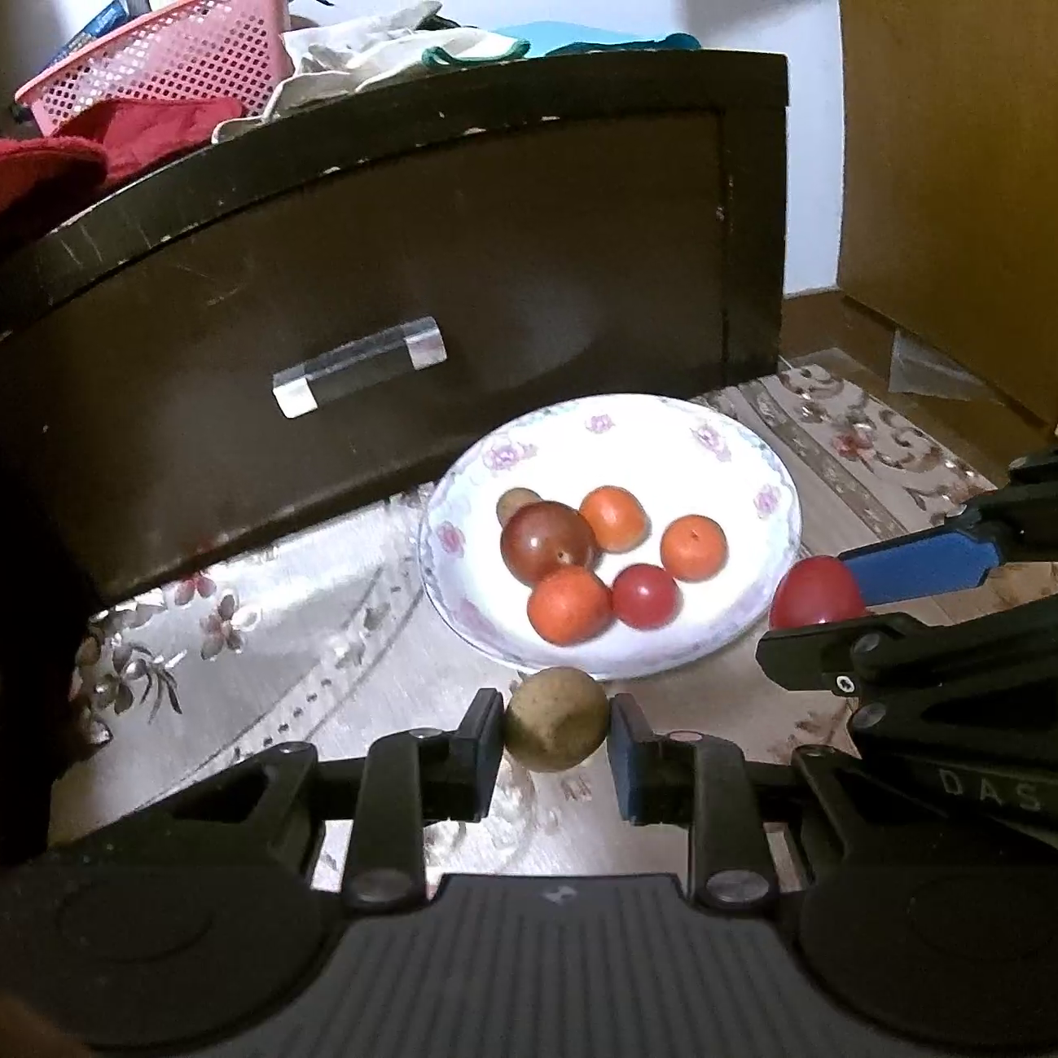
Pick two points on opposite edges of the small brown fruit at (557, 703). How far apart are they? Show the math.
True size ≈ 2.5 cm
Edge pixels: (557, 667), (557, 771)
Apparent size = 771 - 667 = 104 px
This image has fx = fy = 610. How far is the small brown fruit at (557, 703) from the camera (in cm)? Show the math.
Depth = focal length * true size / apparent size = 610 * 2.5 / 104 = 14.7 cm
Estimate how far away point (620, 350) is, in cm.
34.6
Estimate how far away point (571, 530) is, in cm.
26.6
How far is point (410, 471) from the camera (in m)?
0.351
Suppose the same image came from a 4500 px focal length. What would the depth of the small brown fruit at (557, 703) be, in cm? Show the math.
Depth = focal length * true size / apparent size = 4500 * 2.5 / 104 = 108.2 cm
